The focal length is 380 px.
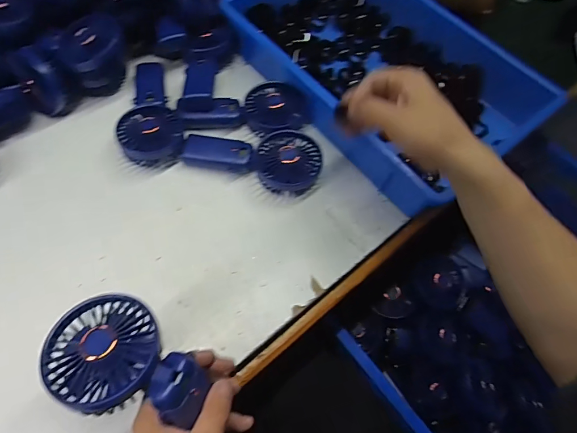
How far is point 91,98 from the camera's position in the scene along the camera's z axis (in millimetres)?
545

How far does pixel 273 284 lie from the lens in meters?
0.460

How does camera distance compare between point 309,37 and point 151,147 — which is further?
point 309,37

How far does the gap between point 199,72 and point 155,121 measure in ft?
0.338

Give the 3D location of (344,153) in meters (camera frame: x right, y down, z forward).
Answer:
(0.076, -0.089, 0.544)

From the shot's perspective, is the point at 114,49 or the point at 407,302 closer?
the point at 114,49

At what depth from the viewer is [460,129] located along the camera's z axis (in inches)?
13.80

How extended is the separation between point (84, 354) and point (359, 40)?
2.033ft

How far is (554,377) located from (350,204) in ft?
0.871

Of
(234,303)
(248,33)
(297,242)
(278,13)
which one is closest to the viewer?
(234,303)

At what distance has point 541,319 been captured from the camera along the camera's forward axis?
0.371 meters

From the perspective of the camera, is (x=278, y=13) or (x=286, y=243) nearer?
(x=286, y=243)

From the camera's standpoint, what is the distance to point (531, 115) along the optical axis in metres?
0.564

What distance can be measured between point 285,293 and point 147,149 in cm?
25.6

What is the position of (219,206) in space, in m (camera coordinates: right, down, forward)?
(-0.091, -0.013, 0.489)

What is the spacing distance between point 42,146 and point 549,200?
106.3 cm

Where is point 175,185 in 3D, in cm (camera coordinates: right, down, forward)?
(-15.1, -4.2, 49.4)

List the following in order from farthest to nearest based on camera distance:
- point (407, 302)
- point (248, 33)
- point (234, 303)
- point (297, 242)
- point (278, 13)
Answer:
point (407, 302) → point (278, 13) → point (248, 33) → point (297, 242) → point (234, 303)

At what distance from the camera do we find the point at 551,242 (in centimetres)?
34.8

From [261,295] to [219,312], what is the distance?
2.07 inches

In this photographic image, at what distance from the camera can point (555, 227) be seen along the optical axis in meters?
0.348

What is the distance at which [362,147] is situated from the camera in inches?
19.66

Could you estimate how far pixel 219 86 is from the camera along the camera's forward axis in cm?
59.3
